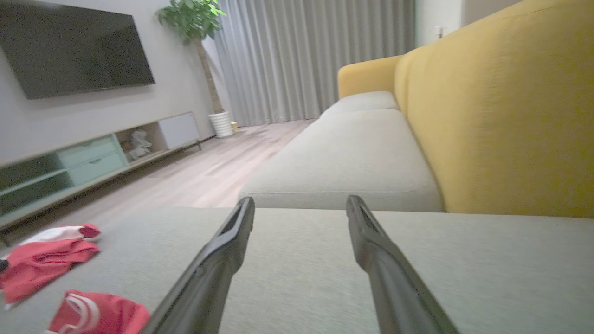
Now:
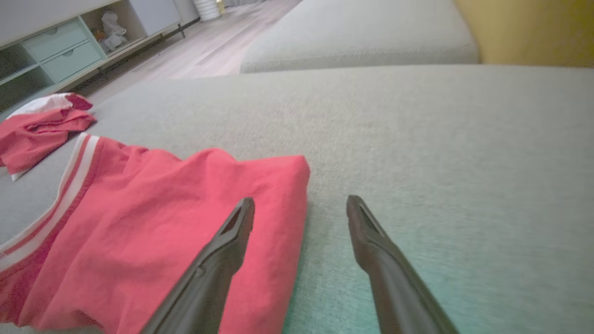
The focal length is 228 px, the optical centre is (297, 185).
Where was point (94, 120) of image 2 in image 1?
[98, 251]
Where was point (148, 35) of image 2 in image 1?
[169, 148]
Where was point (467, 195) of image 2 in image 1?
out of view
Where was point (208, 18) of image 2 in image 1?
[223, 135]
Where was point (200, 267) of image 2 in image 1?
on the gripper
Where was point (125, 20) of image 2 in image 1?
[152, 136]
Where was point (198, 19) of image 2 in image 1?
[215, 136]
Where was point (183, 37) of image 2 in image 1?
[199, 149]
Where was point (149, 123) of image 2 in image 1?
[144, 263]
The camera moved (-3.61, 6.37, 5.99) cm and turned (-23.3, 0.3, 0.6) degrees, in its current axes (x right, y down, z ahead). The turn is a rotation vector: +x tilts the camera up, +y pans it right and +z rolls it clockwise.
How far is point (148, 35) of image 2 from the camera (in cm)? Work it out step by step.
In image 1: (169, 148)
Lens distortion: small
With the camera's turn undone = (169, 148) rotated by (23.3, -0.3, -0.6) degrees = (145, 41)
Parallax in y = 41 - 35 = 6 px, too small to triangulate
Estimated depth ~ 209.6 cm
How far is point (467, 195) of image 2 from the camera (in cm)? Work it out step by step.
In image 1: out of view, so can't triangulate
Estimated depth ~ 15.4 cm
